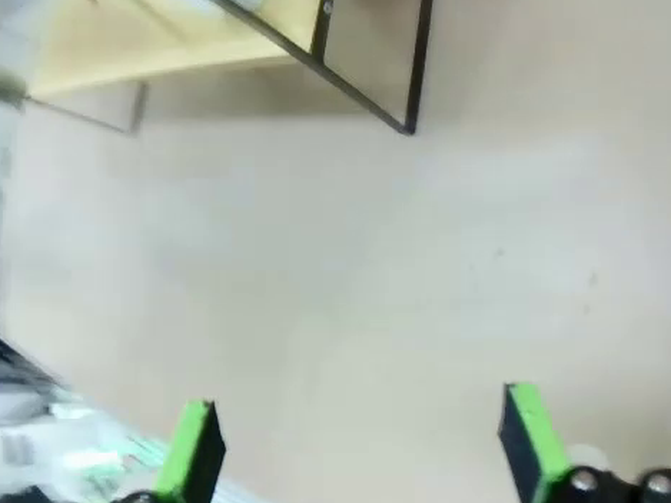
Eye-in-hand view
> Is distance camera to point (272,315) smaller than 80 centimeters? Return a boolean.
true
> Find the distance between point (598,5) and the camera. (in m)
0.363
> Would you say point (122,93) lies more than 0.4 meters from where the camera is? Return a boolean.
true
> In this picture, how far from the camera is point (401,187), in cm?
45.0
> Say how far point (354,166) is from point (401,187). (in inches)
2.1
